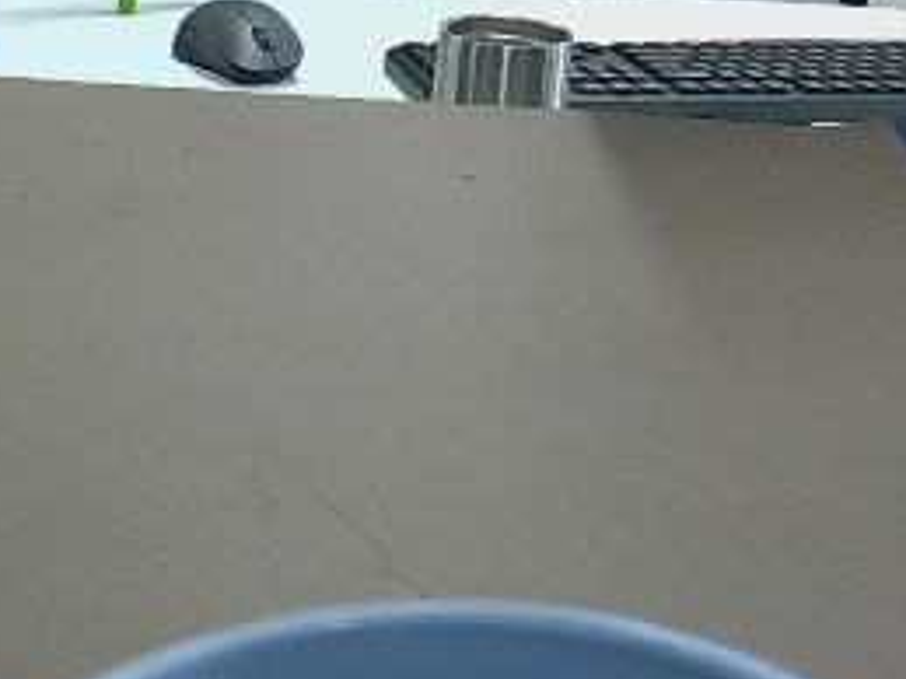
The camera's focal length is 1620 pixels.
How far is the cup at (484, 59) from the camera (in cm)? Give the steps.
True size ≈ 5.6 cm
Edge pixels: (434, 56), (567, 66)
Size in pixels = √((567 - 434)² + (66 - 56)²) = 133 px
Distance from the camera = focal length × true size / size in pixels = 1620 × 5.6 / 133 = 68.2 cm
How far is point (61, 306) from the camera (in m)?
0.46
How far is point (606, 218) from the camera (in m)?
0.54
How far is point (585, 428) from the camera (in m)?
0.40
